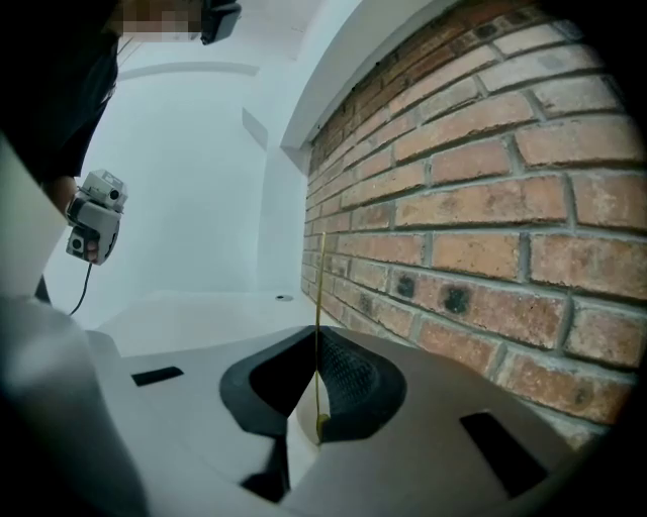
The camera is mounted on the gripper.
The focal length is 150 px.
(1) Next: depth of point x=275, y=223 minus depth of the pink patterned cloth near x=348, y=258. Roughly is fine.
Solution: No pink patterned cloth in view, so I can't say.
(2) Give the pixel coordinates of a small round grommet.
Solution: x=283, y=298
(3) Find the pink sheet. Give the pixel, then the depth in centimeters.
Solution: I can't find the pink sheet in this picture.
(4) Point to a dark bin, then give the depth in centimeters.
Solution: I'd need a view that shows the dark bin, and this one doesn't.
